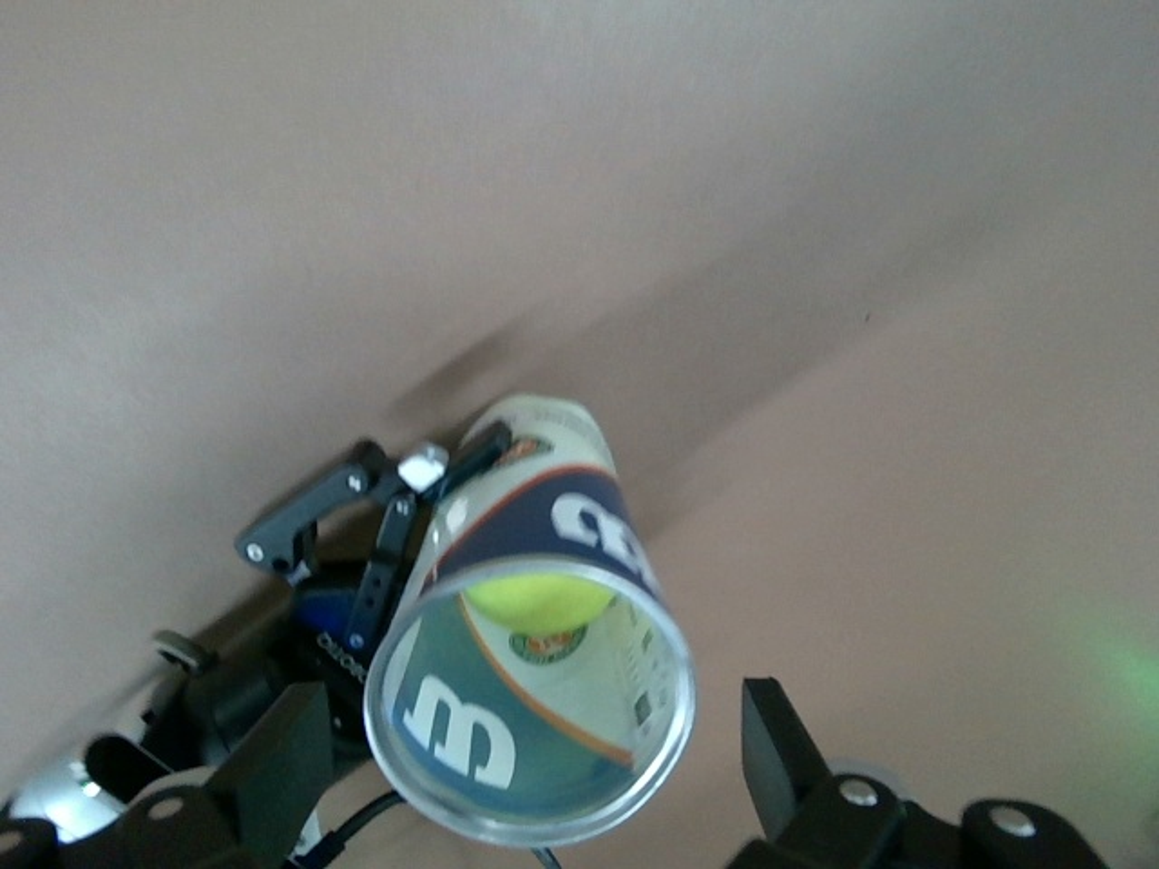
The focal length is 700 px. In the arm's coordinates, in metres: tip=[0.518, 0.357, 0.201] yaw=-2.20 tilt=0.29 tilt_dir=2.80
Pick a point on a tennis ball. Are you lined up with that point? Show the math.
Tennis ball: pixel (536, 598)
Spot straight below the gripper: (531, 581)
Error right in the image ≈ 0.002 m
Error up in the image ≈ -0.006 m
Image right, in the arm's axes = (cos(yaw), sin(yaw)) = (cos(-2.20), sin(-2.20)) = (-0.589, -0.808)
Image up, in the arm's axes = (-sin(yaw), cos(yaw)) = (0.808, -0.589)
Move = error right × image right + error up × image up = 0.002 × (-0.589, -0.808) + (-0.006) × (0.808, -0.589) = (-0.006, 0.002) m
Goal = tip + move = (0.518, 0.357) + (-0.006, 0.002) = (0.512, 0.359) m
Distance to move = √((-0.006)² + 0.002²) = 0.006 m
Lined up (within 0.02 m)? 0.006 < 0.02, so yes
